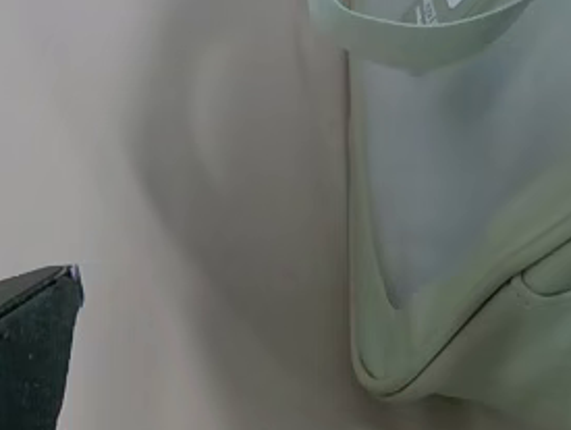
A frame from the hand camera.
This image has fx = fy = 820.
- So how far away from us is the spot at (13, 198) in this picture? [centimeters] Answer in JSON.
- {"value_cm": 23}
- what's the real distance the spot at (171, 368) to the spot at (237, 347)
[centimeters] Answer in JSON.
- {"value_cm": 2}
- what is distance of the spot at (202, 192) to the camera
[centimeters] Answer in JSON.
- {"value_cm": 27}
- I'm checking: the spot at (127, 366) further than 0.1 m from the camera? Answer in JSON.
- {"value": true}
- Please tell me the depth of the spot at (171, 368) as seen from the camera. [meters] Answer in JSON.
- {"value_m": 0.22}
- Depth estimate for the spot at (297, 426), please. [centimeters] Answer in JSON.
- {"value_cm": 22}
